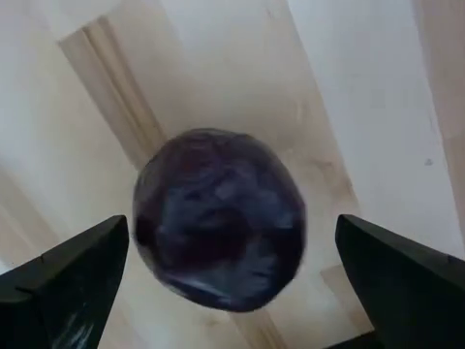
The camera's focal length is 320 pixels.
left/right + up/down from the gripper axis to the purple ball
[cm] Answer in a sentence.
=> Correction is 0.6 centimeters left and 1.4 centimeters up.
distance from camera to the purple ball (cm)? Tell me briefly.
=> Estimated at 9.5 centimeters.
